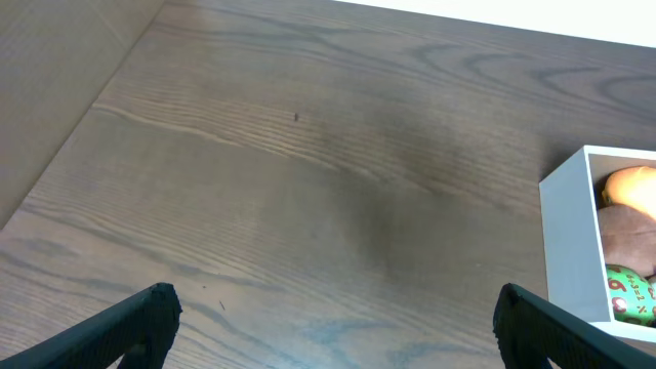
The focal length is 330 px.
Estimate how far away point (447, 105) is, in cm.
52.0
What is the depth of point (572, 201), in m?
0.374
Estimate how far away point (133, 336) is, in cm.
7.9
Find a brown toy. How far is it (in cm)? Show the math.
Location: (627, 227)
Edge pixels: (626, 206), (626, 267)
Size in pixels = 267 - 206 = 61 px
True size ~ 6.7 cm
Depth = focal length * true size / size in pixels = 330 * 6.7 / 61 = 36.2 cm
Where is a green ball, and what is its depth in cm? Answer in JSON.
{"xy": [631, 291], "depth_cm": 31.8}
